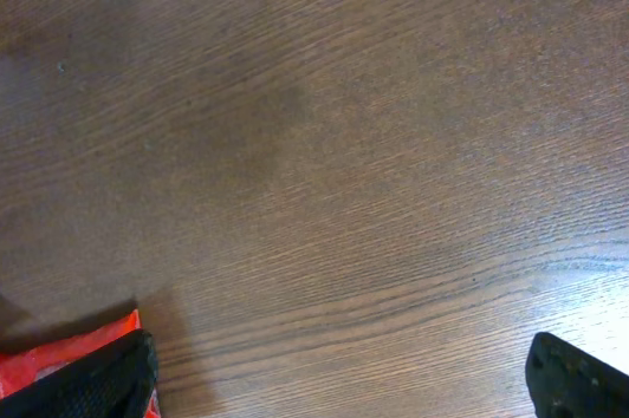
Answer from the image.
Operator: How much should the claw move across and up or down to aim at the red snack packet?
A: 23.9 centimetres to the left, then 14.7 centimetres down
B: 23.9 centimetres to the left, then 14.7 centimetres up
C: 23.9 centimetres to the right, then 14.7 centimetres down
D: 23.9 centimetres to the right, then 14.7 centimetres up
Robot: A
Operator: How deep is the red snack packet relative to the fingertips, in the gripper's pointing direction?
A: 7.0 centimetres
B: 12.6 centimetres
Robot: B
